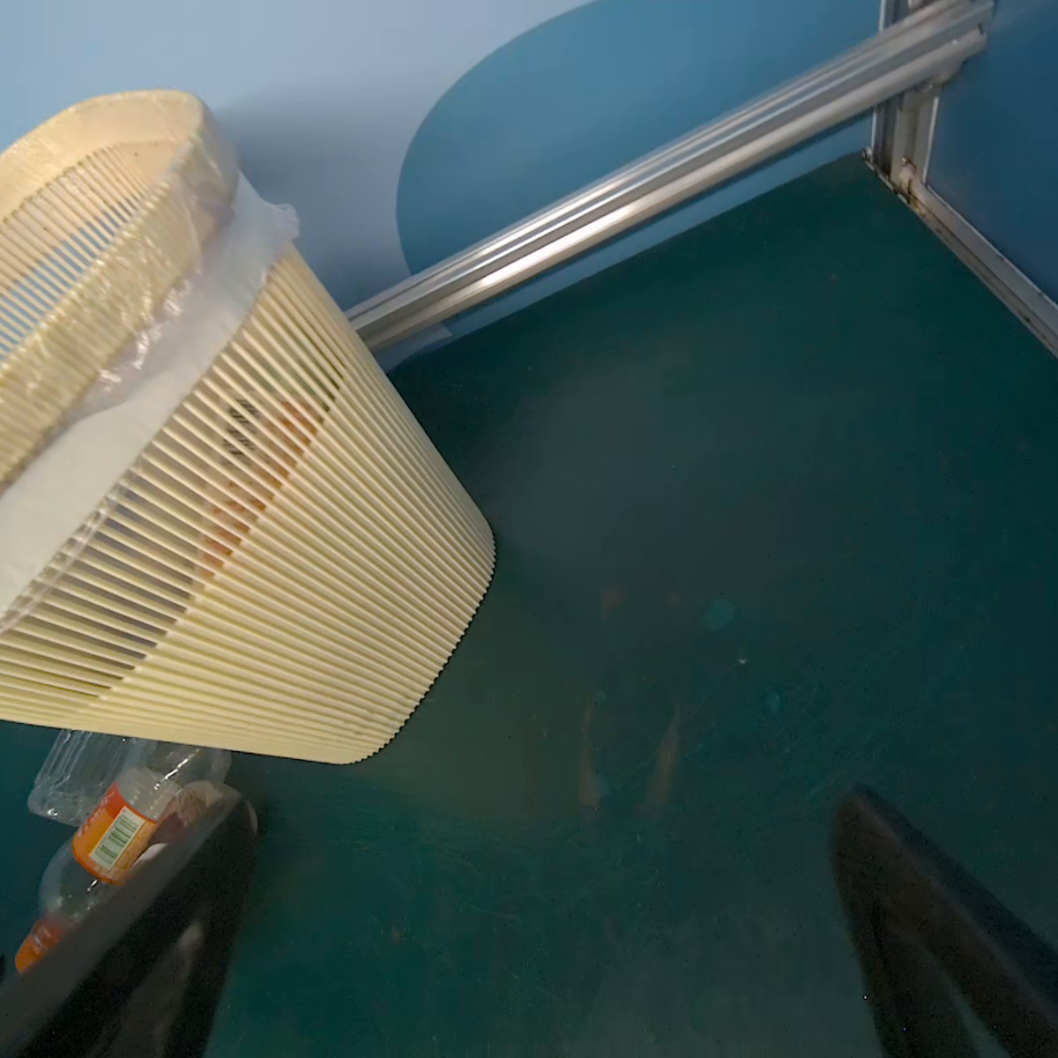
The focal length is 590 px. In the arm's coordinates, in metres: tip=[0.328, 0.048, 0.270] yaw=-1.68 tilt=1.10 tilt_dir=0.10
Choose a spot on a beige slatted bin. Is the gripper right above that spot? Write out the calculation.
Beige slatted bin: pixel (249, 600)
Going straight down, the gripper lands at: (717, 886)
Gap right in the picture ≈ -0.161 m
Gap up in the picture ≈ 0.097 m
Picture right, in the arm's axes = (cos(yaw), sin(yaw)) = (cos(-1.68), sin(-1.68)) = (-0.109, -0.994)
Picture up, in the arm's axes = (-sin(yaw), cos(yaw)) = (0.994, -0.109)
Move = gap right * picture right + gap up * picture up = -0.161 * (-0.109, -0.994) + 0.097 * (0.994, -0.109) = (0.114, 0.149) m
New position = tip + move = (0.328, 0.048) + (0.114, 0.149) = (0.442, 0.197) m
Length of the move = sqrt(0.114^2 + 0.149^2) = 0.188 m
Lined up (within 0.02 m)? 0.188 >= 0.02, so no
